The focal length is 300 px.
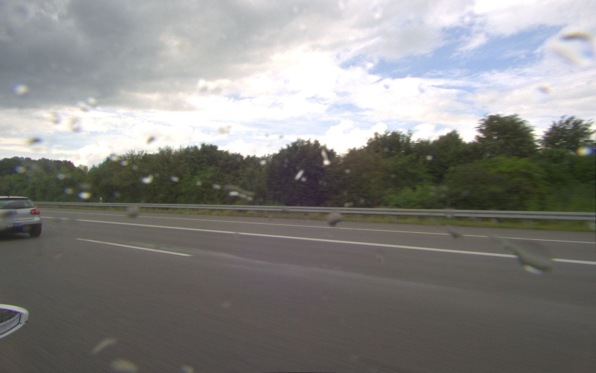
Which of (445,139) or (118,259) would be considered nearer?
(118,259)

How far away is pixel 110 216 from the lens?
829 inches

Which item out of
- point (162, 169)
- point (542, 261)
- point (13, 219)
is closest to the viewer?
point (542, 261)

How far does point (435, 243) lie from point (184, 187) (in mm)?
36903

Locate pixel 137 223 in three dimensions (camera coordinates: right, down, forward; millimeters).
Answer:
(-8293, 1572, 15768)

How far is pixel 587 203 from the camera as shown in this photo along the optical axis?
20.9 meters

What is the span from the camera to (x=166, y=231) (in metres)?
12.5

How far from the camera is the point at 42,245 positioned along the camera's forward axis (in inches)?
358

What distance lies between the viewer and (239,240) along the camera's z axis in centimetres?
995

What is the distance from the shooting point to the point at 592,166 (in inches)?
1059

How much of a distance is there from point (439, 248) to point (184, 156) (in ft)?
141

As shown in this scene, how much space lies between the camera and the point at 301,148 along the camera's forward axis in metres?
31.4

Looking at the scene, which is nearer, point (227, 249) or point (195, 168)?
point (227, 249)

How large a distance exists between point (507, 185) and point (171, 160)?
41549 millimetres

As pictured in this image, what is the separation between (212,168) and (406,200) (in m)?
26.6

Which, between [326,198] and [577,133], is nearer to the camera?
[326,198]

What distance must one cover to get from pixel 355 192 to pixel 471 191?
9510 mm

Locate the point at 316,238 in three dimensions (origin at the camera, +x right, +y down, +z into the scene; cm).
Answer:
(63, 151, 1037)

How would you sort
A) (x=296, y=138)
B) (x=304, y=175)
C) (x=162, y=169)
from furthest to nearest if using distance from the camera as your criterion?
(x=162, y=169) > (x=296, y=138) > (x=304, y=175)

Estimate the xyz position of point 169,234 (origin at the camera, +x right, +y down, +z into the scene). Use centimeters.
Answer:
(-486, 153, 1147)

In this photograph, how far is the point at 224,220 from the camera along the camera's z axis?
17.7 m

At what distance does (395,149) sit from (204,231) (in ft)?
99.0

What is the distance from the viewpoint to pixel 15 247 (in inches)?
357
